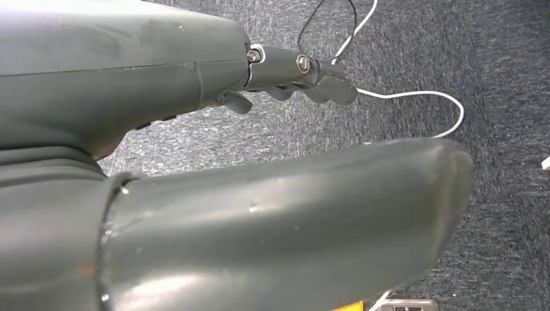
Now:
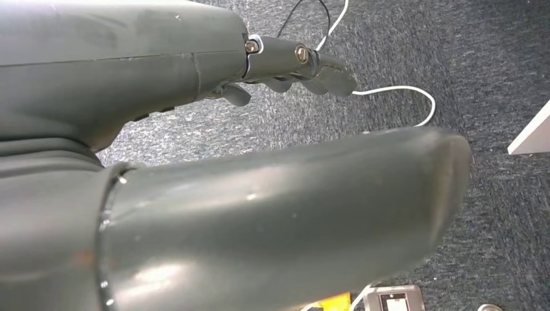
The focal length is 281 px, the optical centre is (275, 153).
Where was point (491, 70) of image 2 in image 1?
[528, 78]
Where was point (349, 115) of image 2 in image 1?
[371, 118]
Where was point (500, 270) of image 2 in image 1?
[526, 292]
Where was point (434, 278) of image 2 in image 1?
[453, 294]
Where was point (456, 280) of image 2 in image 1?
[477, 298]
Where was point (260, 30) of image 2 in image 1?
[283, 27]
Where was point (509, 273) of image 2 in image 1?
[536, 296]
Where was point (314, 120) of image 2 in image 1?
[334, 122]
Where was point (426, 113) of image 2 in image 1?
[453, 121]
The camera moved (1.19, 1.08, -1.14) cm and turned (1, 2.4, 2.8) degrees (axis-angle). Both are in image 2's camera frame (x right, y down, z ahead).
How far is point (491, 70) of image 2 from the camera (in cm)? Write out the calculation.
Same point in image 1: (528, 78)
Lens distortion: small
Corrected for the turn = (528, 78) rotated by (-1, -2.4, -2.8) degrees = (503, 74)
Shift in x = 503 - 491 = 12 px
Pixels from centre = 503 - 275 = 228 px
Depth = (focal length * move right - pixels from centre * move ahead) / shift = (281 * 1.19 - 228 * (-1.14)) / 12 = (334.39 - (-259.92)) / 12 = 594.31 / 12 = 49.5 cm
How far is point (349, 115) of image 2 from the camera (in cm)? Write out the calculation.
Same point in image 1: (371, 118)
Lens distortion: small
Corrected for the turn = (371, 118) rotated by (-1, -2.4, -2.8) degrees = (356, 119)
Shift in x = 356 - 349 = 7 px, too small to triangulate
Depth by eye ~ 55.0 cm
